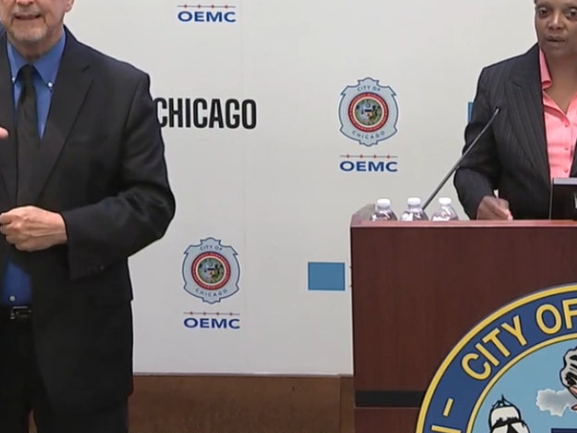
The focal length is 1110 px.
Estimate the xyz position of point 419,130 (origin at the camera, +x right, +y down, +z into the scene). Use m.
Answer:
(0.42, -0.27, 3.53)

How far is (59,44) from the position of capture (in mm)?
2206

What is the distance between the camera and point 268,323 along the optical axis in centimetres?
372

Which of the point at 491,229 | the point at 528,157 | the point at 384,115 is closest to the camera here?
the point at 491,229

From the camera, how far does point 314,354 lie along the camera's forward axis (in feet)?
12.2

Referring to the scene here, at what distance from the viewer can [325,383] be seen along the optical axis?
12.2 ft

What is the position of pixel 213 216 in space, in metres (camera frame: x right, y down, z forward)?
(-0.25, 0.00, 3.66)

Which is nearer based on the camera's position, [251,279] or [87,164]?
[87,164]

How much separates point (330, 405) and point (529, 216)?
4.64 feet

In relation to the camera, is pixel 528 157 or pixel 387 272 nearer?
pixel 387 272

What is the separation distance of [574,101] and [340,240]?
4.06ft

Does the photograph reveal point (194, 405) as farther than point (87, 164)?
Yes

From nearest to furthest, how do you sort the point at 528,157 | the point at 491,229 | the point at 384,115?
the point at 491,229, the point at 528,157, the point at 384,115

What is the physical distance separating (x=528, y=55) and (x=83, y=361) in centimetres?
123

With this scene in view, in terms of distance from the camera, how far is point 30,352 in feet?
7.14

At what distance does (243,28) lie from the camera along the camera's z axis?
3530 mm

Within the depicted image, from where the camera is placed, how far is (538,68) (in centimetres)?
255

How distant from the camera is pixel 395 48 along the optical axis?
3.48 meters

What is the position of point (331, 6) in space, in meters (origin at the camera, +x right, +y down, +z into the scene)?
(0.14, -0.66, 3.49)

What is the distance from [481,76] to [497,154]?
0.66 ft

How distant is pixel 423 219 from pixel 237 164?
1.64m

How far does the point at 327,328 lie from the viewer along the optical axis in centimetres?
370

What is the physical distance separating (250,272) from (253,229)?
0.48 feet
